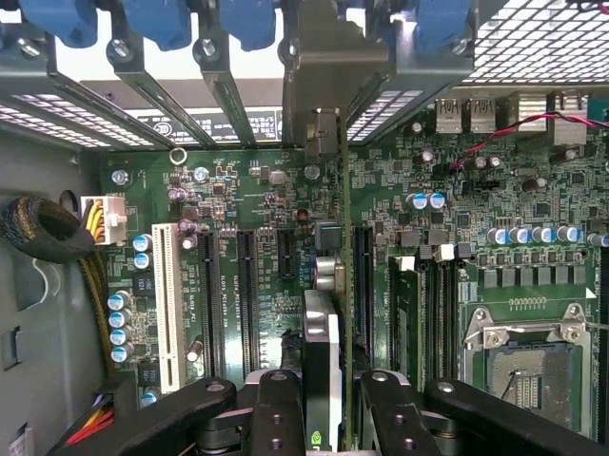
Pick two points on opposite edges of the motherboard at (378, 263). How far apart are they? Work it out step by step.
Real size ~ 26.4 cm
Edge pixels: (126, 245), (600, 280)
Apparent size = sqrt((600 - 126)**2 + (280 - 245)**2) = 475 px
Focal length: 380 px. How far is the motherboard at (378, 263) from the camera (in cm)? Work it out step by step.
Depth = focal length * real size / apparent size = 380 * 26.4 / 475 = 21.1 cm
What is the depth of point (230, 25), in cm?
8.0
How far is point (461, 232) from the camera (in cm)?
20.5
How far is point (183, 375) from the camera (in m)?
0.194
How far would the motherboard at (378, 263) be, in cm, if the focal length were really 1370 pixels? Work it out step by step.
Depth = focal length * real size / apparent size = 1370 * 26.4 / 475 = 76.1 cm
